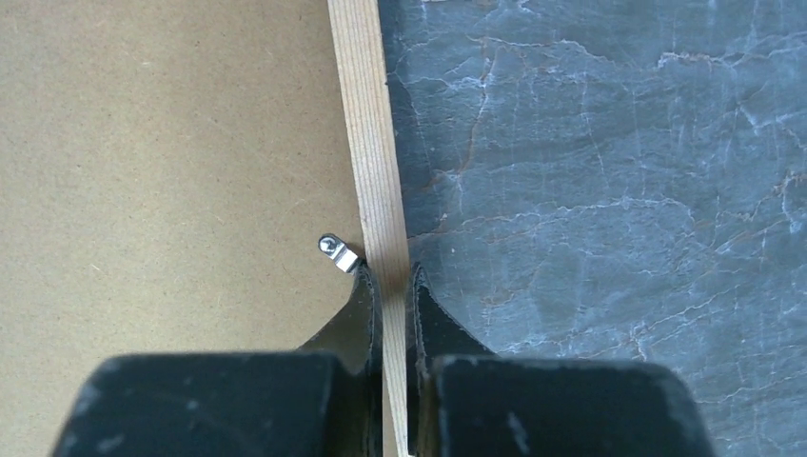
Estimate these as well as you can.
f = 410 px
Would the tool's pointing direction hit within 3.9 centimetres of the small metal clip?
[A] Yes [B] No
=> A
How far ahead along the tool axis is the small metal clip from the TCP?
=> 0.8 centimetres
